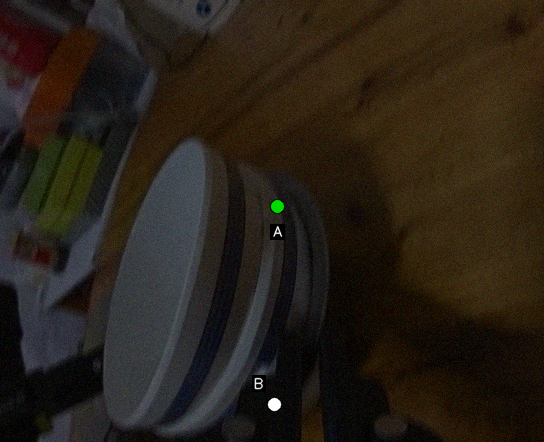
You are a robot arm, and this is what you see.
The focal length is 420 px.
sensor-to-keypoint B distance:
9 cm
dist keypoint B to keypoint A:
7 cm
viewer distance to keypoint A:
14 cm
